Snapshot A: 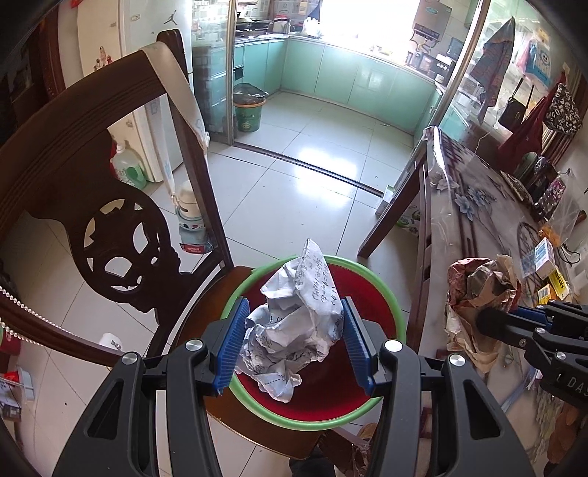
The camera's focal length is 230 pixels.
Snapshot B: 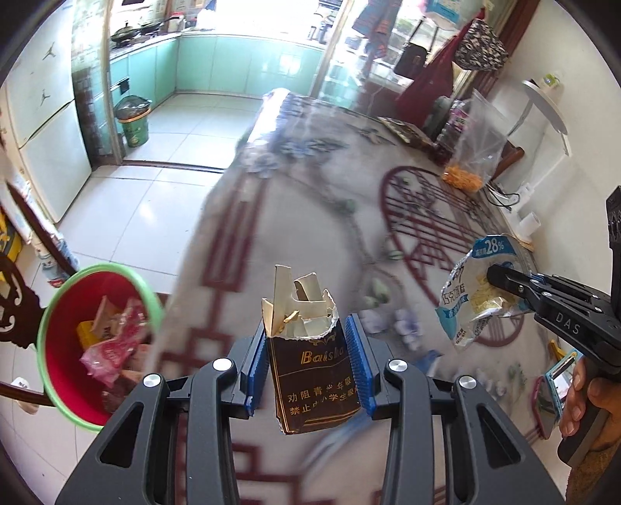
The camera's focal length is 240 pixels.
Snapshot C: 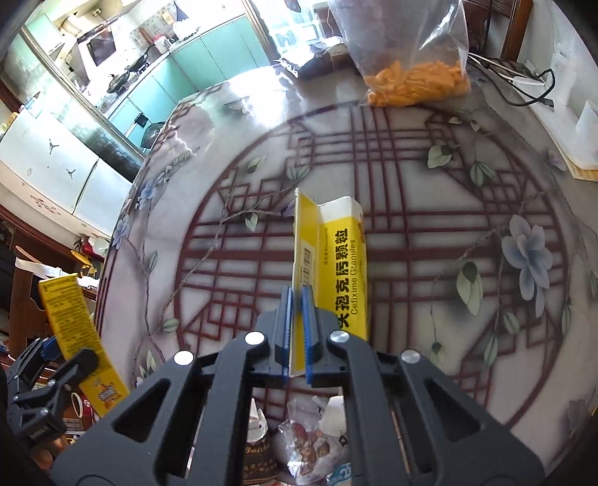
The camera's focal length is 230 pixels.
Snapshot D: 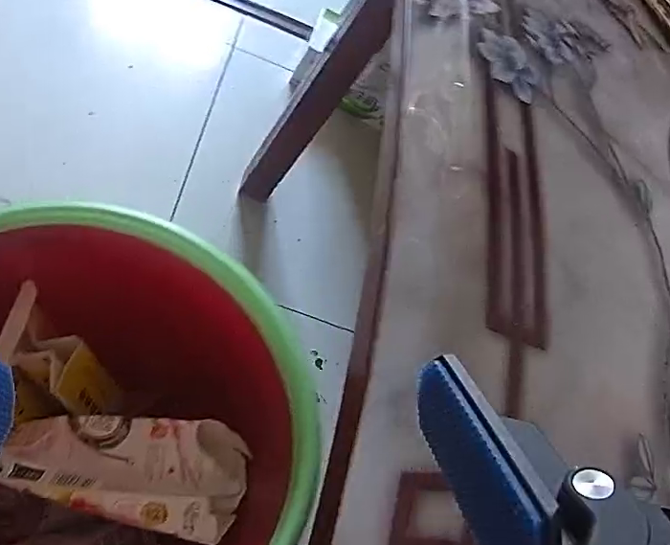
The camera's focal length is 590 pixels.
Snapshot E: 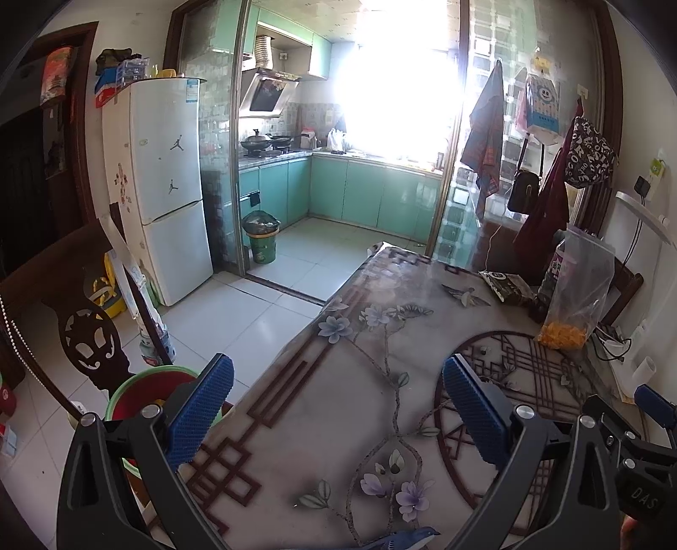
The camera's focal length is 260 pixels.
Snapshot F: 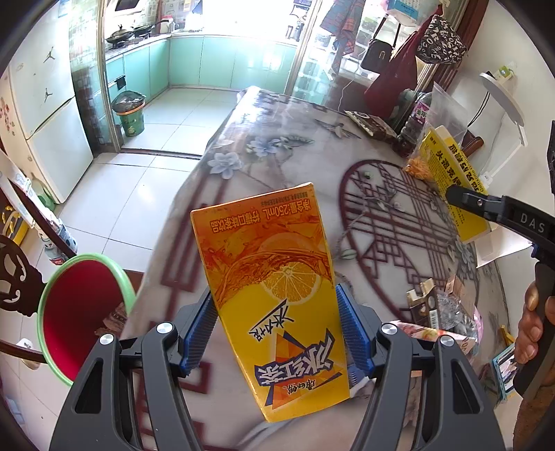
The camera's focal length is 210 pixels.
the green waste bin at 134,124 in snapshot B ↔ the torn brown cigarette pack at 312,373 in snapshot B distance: 193.7 centimeters
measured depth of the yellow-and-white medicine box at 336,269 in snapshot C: 14.2 centimeters
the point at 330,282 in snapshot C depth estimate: 14.0 centimeters
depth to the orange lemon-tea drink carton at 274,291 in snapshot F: 10.0 centimeters
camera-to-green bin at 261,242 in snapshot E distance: 195.3 centimeters
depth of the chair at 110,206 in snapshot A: 22.0 centimeters
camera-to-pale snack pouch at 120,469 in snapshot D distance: 31.8 centimeters
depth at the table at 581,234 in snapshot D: 34.8 centimeters
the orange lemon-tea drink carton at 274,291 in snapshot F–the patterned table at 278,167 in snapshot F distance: 29.4 centimeters
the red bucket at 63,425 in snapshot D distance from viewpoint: 32.2 centimeters
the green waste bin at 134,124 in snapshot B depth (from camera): 113.8 centimeters
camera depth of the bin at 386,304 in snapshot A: 29.4 centimeters
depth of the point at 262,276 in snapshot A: 31.3 centimeters
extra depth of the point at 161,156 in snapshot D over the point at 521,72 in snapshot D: 69.8 centimeters
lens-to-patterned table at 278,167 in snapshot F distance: 35.6 centimeters
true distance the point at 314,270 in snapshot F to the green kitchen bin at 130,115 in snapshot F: 192.0 centimeters
